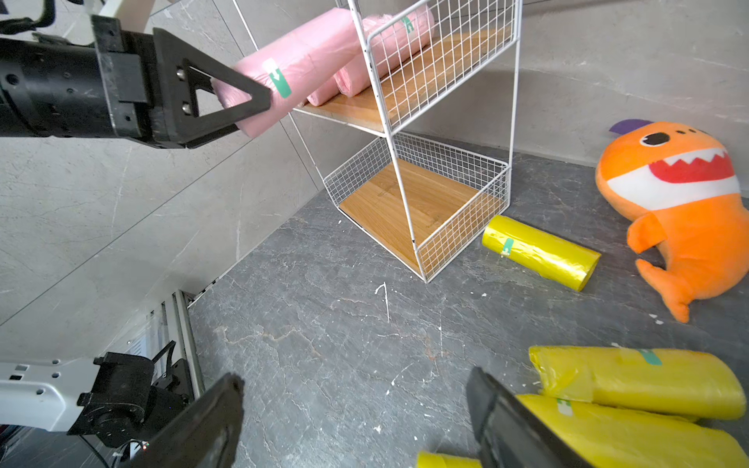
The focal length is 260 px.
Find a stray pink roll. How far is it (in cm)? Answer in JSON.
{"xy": [305, 55], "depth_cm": 22.4}
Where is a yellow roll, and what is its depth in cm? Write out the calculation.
Location: (558, 259)
Edges: (532, 269), (546, 233)
Size in the image = sqrt((546 - 532)^2 + (269 - 233)^2) = 39 px
True size: about 4.8 cm
Depth = focal length * true size / size in the image = 260 * 4.8 / 39 = 32.0 cm
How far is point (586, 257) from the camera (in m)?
0.312
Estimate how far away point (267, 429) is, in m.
0.364
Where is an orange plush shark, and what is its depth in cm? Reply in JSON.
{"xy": [667, 179], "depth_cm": 29.7}
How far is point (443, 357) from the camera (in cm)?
34.2
